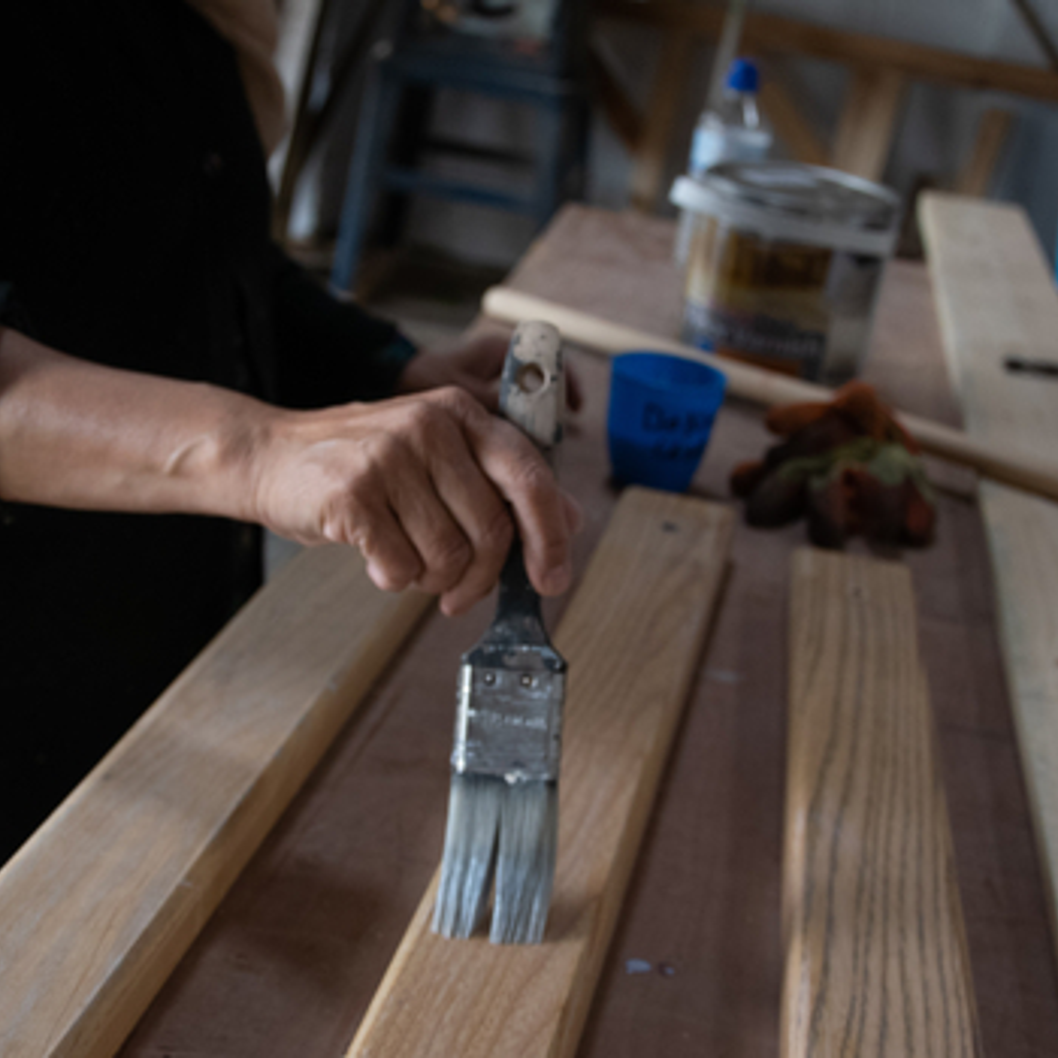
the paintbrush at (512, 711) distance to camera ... 717 millimetres.
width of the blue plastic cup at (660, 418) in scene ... 69 millimetres.
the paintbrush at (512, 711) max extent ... 227 millimetres.
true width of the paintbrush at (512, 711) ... 38 millimetres.
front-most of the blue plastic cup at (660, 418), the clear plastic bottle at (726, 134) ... The blue plastic cup.
